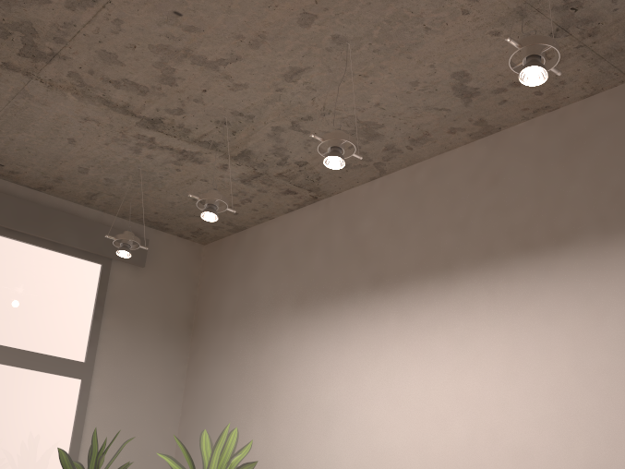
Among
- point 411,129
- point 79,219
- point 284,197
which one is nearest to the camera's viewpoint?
point 411,129

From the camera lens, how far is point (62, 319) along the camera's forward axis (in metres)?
4.60

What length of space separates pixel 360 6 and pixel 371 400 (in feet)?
5.56

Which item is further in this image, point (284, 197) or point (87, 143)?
point (284, 197)

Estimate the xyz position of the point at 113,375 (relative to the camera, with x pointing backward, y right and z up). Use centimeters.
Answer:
(-472, -117, -82)

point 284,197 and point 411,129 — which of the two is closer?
point 411,129

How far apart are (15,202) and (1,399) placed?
1076 mm

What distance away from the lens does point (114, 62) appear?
3.28 metres

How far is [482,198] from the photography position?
3.42 meters

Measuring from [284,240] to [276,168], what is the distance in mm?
612

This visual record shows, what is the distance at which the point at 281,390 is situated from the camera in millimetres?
4157

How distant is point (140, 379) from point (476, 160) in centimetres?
247

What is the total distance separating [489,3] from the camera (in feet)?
8.79

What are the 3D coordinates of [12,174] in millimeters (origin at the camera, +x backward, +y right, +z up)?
(-4495, -1620, 321)

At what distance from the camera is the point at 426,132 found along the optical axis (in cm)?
353

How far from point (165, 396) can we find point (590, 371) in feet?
9.44

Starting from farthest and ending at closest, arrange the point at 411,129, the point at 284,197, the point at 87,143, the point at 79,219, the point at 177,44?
the point at 79,219 > the point at 284,197 > the point at 87,143 > the point at 411,129 > the point at 177,44

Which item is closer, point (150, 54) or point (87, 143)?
point (150, 54)

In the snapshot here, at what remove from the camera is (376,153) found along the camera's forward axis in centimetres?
378

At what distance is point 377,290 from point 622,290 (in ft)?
4.21

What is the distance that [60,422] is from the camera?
446 cm

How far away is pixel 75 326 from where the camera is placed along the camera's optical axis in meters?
4.64

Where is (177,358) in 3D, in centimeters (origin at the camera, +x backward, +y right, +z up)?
(-500, -83, -77)
